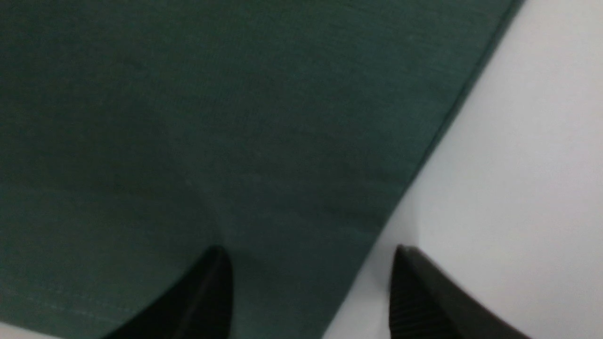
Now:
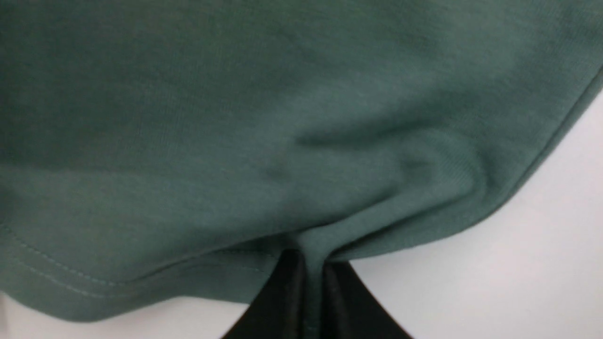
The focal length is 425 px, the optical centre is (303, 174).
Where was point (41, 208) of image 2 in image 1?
out of view
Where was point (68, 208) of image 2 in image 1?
out of view
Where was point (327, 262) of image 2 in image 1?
on the gripper
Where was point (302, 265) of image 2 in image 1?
on the gripper
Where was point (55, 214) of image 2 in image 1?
out of view
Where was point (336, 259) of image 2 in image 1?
on the gripper
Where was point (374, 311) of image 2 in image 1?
on the gripper
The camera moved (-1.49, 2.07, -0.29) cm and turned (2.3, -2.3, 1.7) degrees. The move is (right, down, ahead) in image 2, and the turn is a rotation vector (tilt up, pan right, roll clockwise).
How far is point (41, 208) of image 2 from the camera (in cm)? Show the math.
Match in image 1: out of view, so can't triangulate
Depth by eye ≈ 12.5 cm
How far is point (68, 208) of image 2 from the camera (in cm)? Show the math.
Match in image 1: out of view, so can't triangulate
Depth by eye ≈ 12.5 cm
